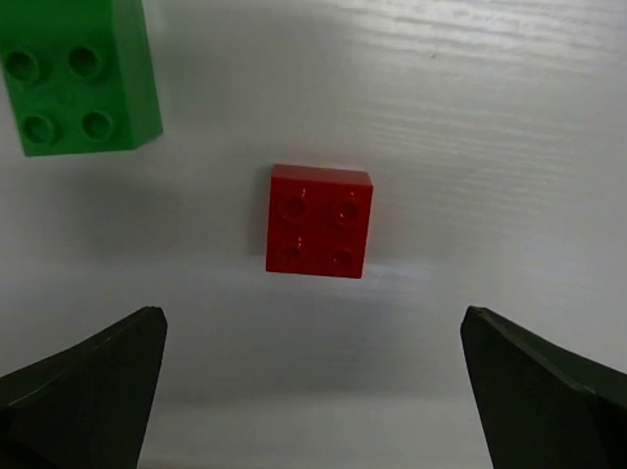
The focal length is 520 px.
Q: Which one is closer to the fingertips here, the green brick at [76, 61] or the red square brick at [318, 222]?
A. the green brick
B. the red square brick
A: B
